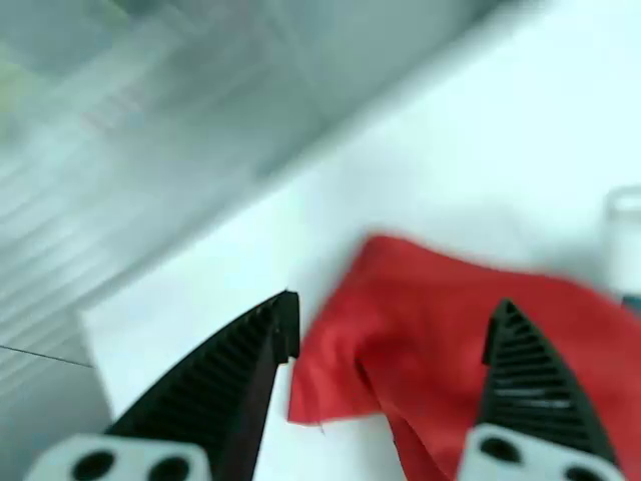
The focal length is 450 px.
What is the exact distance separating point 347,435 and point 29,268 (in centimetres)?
27.2

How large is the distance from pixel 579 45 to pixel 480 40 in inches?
2.73

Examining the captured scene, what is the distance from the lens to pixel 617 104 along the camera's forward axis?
306 mm

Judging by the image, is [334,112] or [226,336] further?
[334,112]

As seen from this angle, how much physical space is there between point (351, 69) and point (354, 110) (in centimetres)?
3.6

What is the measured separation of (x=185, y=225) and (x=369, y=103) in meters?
0.175

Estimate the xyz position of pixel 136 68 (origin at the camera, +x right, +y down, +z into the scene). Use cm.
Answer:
(-13.7, -12.8, 34.0)

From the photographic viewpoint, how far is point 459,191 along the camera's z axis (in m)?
0.308

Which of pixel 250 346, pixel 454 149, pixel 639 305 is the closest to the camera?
pixel 250 346

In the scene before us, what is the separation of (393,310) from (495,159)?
0.430 ft

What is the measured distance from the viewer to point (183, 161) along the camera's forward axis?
1.196 ft

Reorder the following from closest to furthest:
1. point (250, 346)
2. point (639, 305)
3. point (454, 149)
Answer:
point (250, 346) → point (639, 305) → point (454, 149)

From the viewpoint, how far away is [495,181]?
12.02 inches

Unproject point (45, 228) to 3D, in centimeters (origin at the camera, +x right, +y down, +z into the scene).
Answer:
(-21.3, -0.9, 35.2)

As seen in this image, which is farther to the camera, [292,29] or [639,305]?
[292,29]

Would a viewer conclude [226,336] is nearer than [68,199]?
Yes

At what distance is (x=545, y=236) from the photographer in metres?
0.285

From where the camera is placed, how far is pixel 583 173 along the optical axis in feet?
0.966

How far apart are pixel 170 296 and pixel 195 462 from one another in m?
0.271

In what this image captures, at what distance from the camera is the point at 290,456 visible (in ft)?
0.886

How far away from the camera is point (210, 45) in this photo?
1.148 feet

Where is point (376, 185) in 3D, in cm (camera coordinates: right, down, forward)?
(4.0, -3.9, 32.3)

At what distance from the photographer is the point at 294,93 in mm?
372
